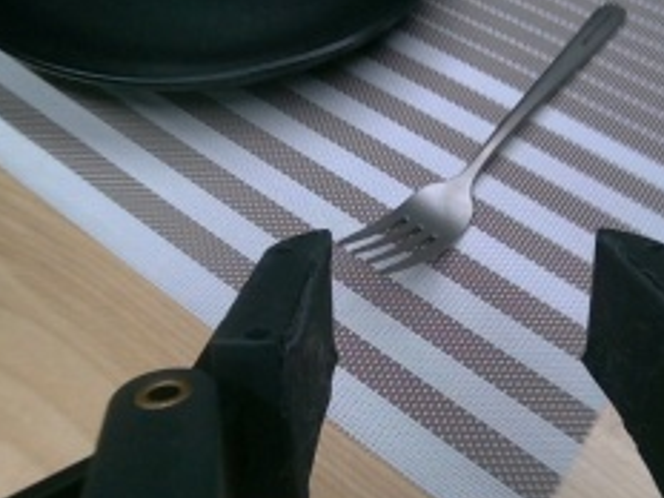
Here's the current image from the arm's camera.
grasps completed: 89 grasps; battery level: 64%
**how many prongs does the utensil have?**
it has four prongs.

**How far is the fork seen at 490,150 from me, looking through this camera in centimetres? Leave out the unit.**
22.4

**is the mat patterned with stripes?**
yes, it has stripes across it.

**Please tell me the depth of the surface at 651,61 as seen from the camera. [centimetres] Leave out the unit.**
25.2

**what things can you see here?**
there's a fork, a placemat, a dark round dish and a wooden table, plus the gripper's black fingers.

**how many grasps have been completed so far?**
89 grasps

